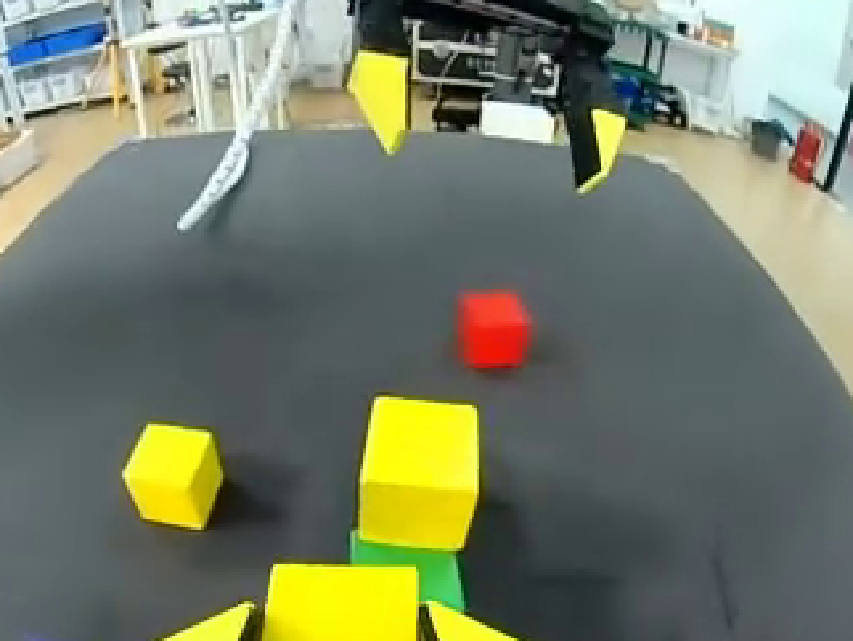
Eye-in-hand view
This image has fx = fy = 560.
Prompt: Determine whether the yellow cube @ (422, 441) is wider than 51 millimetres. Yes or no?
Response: no

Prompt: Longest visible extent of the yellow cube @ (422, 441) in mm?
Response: Probably 41 millimetres.

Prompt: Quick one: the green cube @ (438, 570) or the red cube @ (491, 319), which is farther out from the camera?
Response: It would be the red cube.

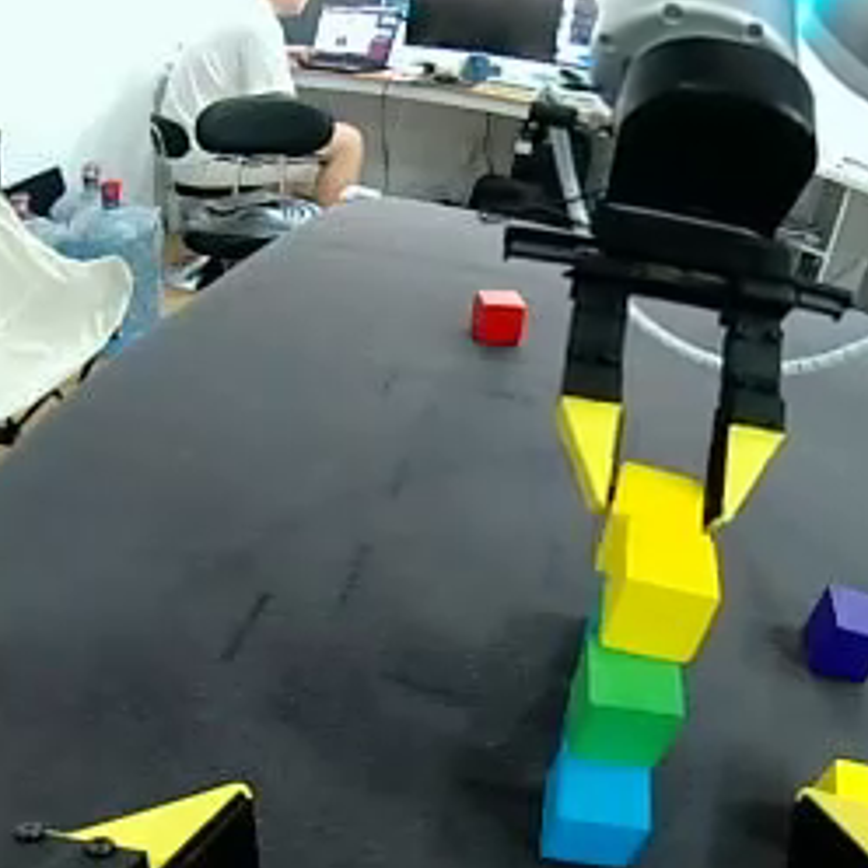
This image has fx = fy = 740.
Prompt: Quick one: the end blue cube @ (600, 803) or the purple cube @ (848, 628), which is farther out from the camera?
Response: It would be the purple cube.

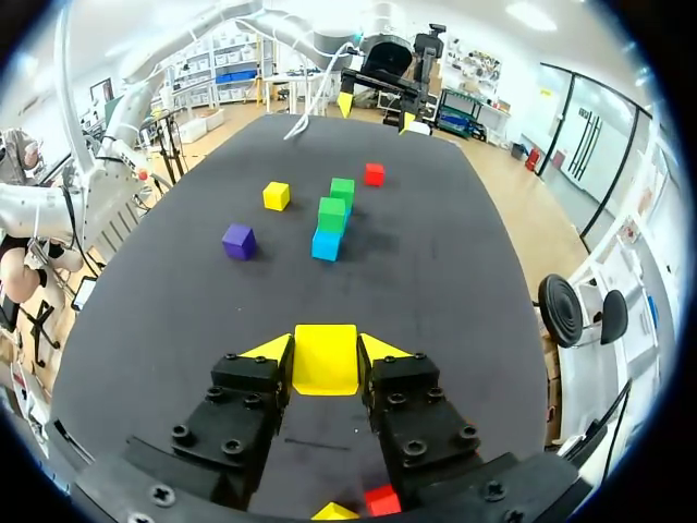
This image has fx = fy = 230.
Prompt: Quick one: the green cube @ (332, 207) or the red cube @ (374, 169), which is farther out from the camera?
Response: It would be the red cube.

